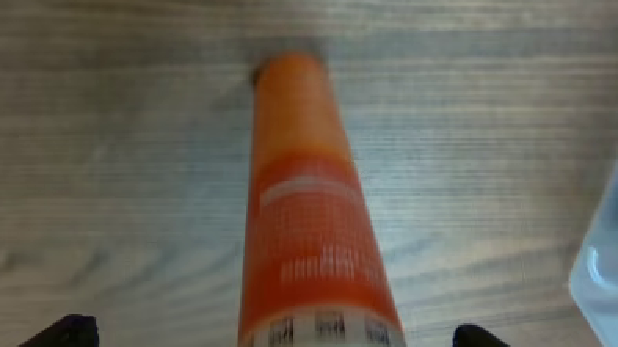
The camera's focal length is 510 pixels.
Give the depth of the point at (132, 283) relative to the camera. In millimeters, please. Approximately 234 millimeters.
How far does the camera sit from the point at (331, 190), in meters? It's roughly 0.113 meters from the lens.
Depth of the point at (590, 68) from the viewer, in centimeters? I'd estimate 19.1 centimeters.
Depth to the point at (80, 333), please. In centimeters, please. Around 8.6 centimeters.
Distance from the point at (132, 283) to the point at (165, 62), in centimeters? Close to 11.0 centimeters.
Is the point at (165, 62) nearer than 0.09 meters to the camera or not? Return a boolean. False
